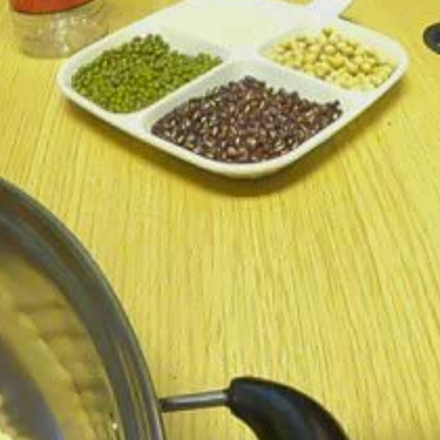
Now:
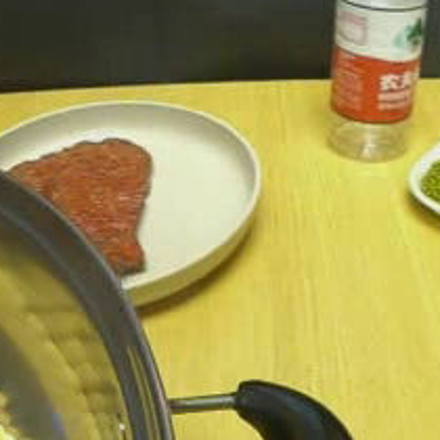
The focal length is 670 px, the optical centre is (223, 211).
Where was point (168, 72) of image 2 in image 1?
out of view
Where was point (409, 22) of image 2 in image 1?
out of view
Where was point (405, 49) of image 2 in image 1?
out of view
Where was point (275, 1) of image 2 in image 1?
out of view
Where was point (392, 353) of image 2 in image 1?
out of view
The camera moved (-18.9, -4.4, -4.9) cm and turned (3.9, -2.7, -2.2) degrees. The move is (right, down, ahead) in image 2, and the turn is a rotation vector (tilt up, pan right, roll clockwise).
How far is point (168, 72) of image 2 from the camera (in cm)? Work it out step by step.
Match in image 1: out of view, so can't triangulate
Depth by eye ≈ 58.1 cm
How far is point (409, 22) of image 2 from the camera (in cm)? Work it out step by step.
Match in image 1: out of view, so can't triangulate
Depth by eye ≈ 40.1 cm
